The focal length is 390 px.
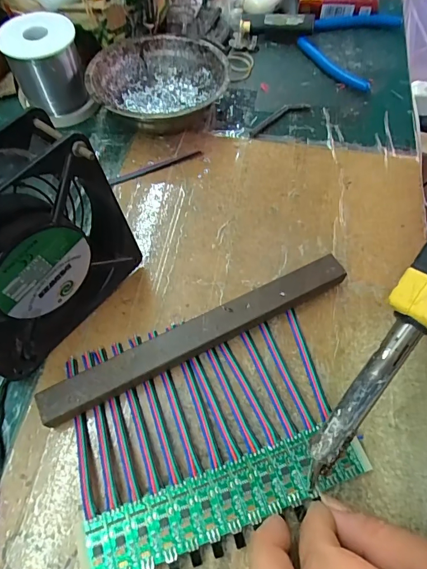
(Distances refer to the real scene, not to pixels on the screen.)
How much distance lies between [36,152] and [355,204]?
0.245 meters

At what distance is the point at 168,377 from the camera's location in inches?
10.09

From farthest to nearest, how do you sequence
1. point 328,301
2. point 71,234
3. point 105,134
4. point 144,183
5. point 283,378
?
point 105,134 > point 144,183 > point 328,301 > point 283,378 > point 71,234

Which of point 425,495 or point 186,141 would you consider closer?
point 425,495

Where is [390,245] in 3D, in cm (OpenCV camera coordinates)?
(13.9, -3.1, 30.9)

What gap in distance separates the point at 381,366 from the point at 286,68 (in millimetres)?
353

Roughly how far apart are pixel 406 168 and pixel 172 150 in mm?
210

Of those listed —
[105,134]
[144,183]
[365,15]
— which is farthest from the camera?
[365,15]

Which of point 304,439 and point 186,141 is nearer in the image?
point 304,439

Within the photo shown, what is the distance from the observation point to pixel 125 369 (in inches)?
9.54

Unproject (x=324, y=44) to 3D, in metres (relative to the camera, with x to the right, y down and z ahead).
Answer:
(0.124, -0.269, 0.437)

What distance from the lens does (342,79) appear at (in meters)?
0.404

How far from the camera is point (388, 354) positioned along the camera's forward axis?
198 mm

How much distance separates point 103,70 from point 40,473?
13.42 inches

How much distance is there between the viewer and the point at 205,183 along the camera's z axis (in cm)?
33.9

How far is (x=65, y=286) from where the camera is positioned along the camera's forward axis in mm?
242

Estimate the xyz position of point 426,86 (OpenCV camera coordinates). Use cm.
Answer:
(26.2, -24.4, 48.1)

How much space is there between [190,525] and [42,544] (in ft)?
0.266

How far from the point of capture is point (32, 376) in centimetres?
26.2

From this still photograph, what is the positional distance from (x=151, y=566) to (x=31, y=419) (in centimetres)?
11.0

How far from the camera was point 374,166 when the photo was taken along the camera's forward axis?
13.82 inches

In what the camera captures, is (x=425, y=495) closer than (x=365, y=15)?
Yes

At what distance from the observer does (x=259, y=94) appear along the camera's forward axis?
0.400 metres
